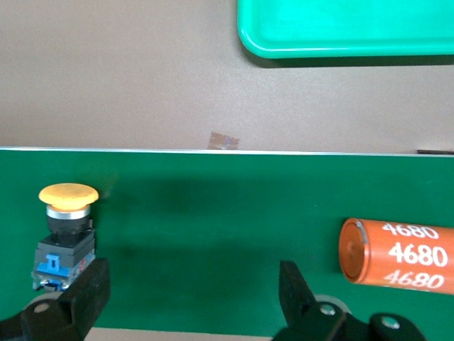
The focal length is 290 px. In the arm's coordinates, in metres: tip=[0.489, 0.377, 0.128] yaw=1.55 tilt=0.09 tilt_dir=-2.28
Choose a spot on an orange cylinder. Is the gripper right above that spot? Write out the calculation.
Orange cylinder: pixel (398, 252)
Spot straight below the gripper: (207, 234)
Gap right in the picture ≈ 0.127 m
Gap up in the picture ≈ -0.002 m
Picture right, in the arm's axes = (cos(yaw), sin(yaw)) = (cos(1.55), sin(1.55)) = (0.021, 1.000)
Picture up, in the arm's axes = (-sin(yaw), cos(yaw)) = (-1.000, 0.021)
Move = gap right · picture right + gap up · picture up = 0.127 · (0.021, 1.000) + (-0.002) · (-1.000, 0.021) = (0.005, 0.127) m
New position = tip + move = (0.489, 0.377) + (0.005, 0.127) = (0.494, 0.504) m
Length of the move = √(0.005² + 0.127²) = 0.127 m
Lined up (within 0.02 m)? 0.127 ≥ 0.02, so no
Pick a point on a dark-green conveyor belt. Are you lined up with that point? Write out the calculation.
Dark-green conveyor belt: pixel (199, 228)
Spot straight below the gripper: (207, 234)
Gap right in the picture ≈ -0.006 m
Gap up in the picture ≈ 0.004 m
Picture right, in the arm's axes = (cos(yaw), sin(yaw)) = (cos(1.55), sin(1.55)) = (0.021, 1.000)
Picture up, in the arm's axes = (-sin(yaw), cos(yaw)) = (-1.000, 0.021)
Move = gap right · picture right + gap up · picture up = -0.006 · (0.021, 1.000) + 0.004 · (-1.000, 0.021) = (-0.004, -0.006) m
New position = tip + move = (0.489, 0.377) + (-0.004, -0.006) = (0.485, 0.371) m
Length of the move = √((-0.004)² + (-0.006)²) = 0.007 m
Lined up (within 0.02 m)? 0.007 < 0.02, so yes
